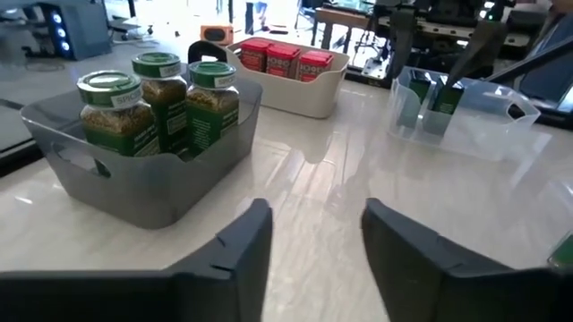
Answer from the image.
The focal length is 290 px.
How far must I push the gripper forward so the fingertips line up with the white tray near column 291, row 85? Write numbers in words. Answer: four hundred forty-eight millimetres
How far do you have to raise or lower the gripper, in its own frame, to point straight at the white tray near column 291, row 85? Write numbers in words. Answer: up by ten millimetres
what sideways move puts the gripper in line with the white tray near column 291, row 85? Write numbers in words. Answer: left by eight millimetres
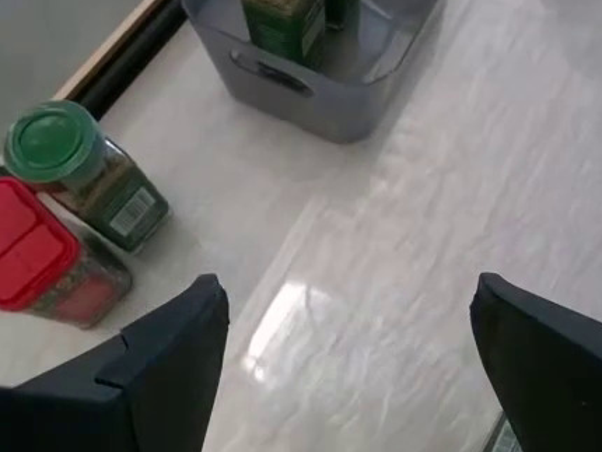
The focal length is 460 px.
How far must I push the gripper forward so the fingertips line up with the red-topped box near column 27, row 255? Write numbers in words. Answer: one hundred four millimetres
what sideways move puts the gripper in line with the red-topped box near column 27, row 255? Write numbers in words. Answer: left by one hundred forty-seven millimetres
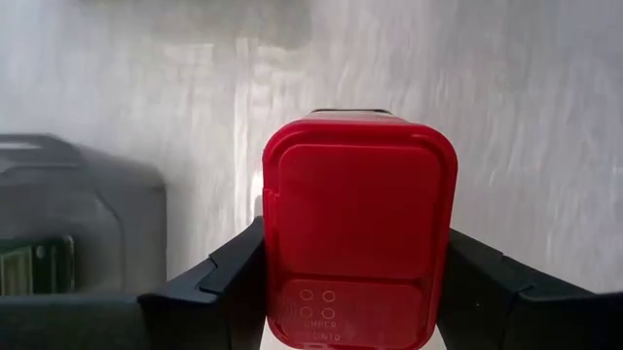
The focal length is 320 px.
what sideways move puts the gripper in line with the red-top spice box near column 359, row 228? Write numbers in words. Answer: right by one millimetre
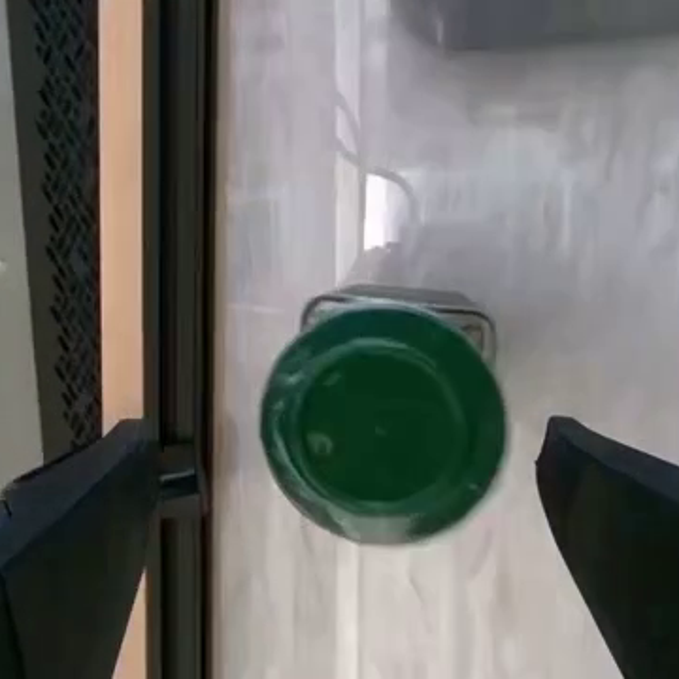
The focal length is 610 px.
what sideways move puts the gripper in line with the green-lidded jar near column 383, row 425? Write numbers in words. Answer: right by eight millimetres
